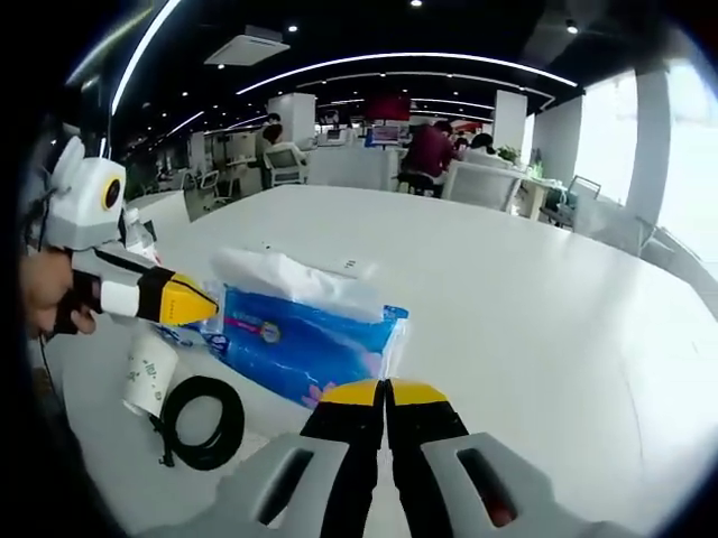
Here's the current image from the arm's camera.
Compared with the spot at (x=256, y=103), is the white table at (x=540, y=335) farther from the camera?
No
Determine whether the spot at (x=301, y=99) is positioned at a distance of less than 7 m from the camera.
Yes
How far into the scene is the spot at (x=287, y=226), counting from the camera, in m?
0.590 m
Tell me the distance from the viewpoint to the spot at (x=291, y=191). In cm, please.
95.3 cm
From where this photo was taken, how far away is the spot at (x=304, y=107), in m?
3.801 m
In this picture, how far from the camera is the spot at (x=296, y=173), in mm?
2579 mm
